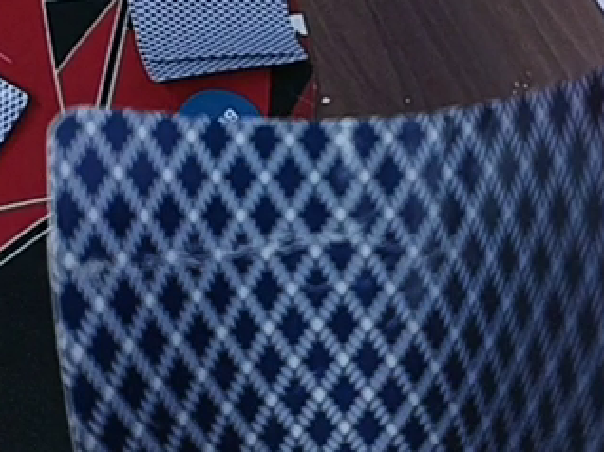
If you measured from the camera, would the surface at 316,90 or the surface at 14,111 be closer?
Answer:
surface at 14,111
If you measured from the camera, would the surface at 397,57 or the surface at 23,346 be closer?
Answer:
surface at 23,346
If you measured from the camera, would the surface at 12,57 or the surface at 356,82 be closer?
Answer:
surface at 12,57
